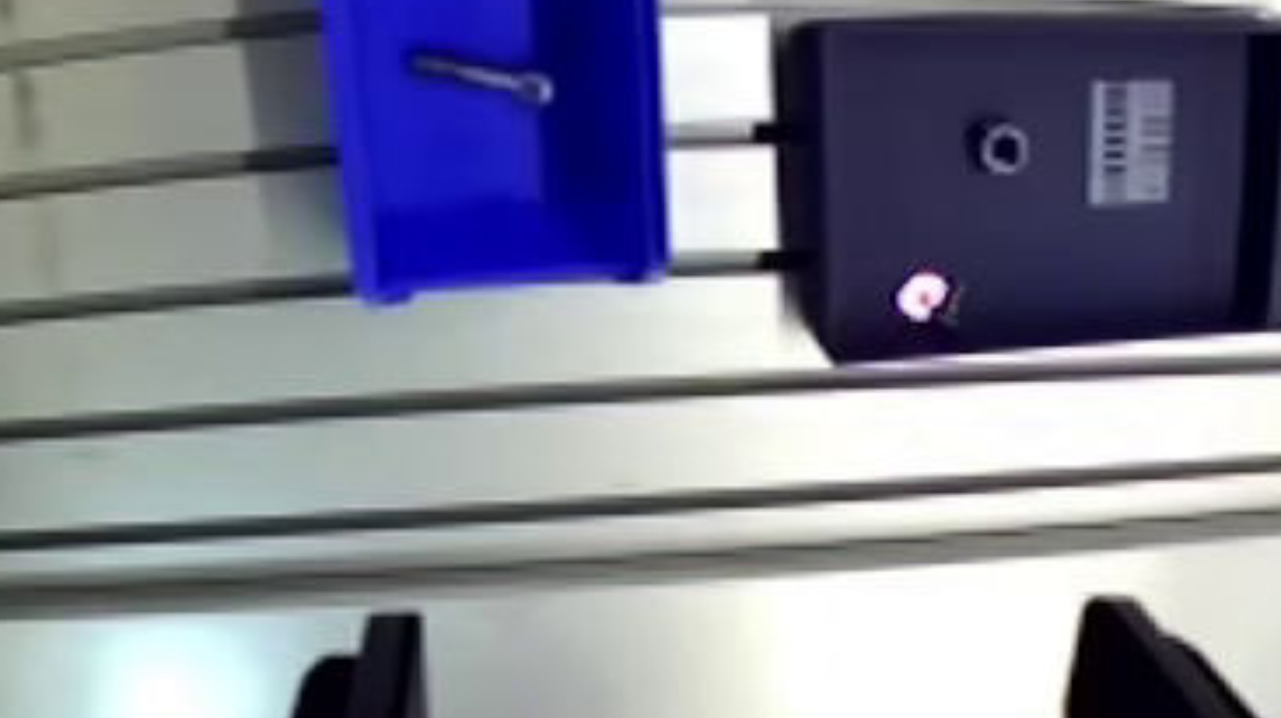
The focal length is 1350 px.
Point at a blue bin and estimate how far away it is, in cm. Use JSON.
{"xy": [439, 225], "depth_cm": 47.6}
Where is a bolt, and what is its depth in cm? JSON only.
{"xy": [481, 71], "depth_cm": 45.2}
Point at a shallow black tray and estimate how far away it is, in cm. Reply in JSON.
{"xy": [1086, 250], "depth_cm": 49.4}
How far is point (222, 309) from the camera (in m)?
0.500
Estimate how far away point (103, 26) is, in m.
0.449
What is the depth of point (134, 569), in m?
0.548
